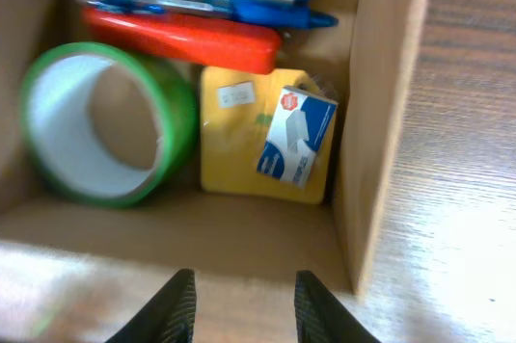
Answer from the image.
Would lifting the green tape roll straight up in the picture leave it on the left side of the image?
A: no
B: yes
B
Of two statements, 'the box @ (33, 247) is left of the centre' and 'the box @ (33, 247) is right of the centre', which is false, the first or the second?
A: the first
B: the second
B
